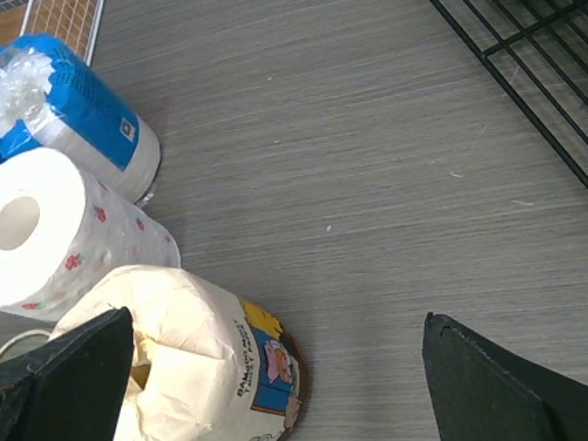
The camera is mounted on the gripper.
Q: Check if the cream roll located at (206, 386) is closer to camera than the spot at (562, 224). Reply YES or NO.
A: YES.
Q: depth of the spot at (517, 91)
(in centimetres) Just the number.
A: 38.5
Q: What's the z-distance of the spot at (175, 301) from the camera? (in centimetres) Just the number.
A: 27.6
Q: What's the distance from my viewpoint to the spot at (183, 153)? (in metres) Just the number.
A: 0.465
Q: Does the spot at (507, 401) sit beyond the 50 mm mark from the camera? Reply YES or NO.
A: YES.
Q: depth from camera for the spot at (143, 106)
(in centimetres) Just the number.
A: 50.3
